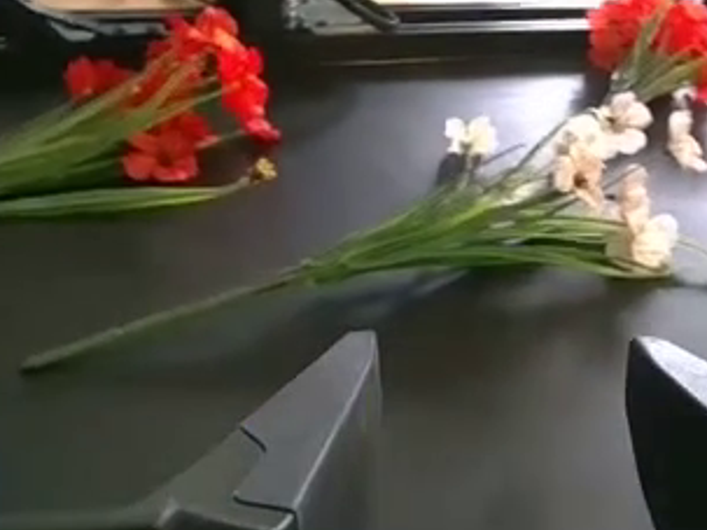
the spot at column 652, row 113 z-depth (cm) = 50.8
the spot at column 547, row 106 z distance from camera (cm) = 50.6
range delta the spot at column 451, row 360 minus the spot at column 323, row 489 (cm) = 23.1
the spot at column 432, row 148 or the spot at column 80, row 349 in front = spot at column 80, row 349
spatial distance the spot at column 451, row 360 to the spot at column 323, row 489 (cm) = 23.5
